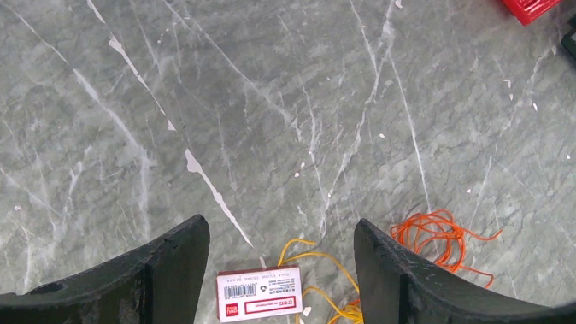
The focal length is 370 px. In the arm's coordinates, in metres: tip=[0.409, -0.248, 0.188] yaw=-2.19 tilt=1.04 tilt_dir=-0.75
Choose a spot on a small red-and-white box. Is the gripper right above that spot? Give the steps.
Small red-and-white box: at (257, 293)
Where the gripper would land: (246, 228)
Gap right in the picture ≈ 0.010 m
Gap up in the picture ≈ -0.053 m
Picture right, in the arm's axes = (cos(yaw), sin(yaw)) = (cos(-2.19), sin(-2.19)) = (-0.580, -0.814)
Picture up, in the arm's axes = (-sin(yaw), cos(yaw)) = (0.814, -0.580)
Move = gap right × picture right + gap up × picture up = 0.010 × (-0.580, -0.814) + (-0.053) × (0.814, -0.580) = (-0.049, 0.023) m
Goal = tip + move = (0.409, -0.248) + (-0.049, 0.023) = (0.360, -0.225) m
Distance to move = √((-0.049)² + 0.023²) = 0.054 m
Lined up (within 0.02 m)? 0.054 ≥ 0.02, so no
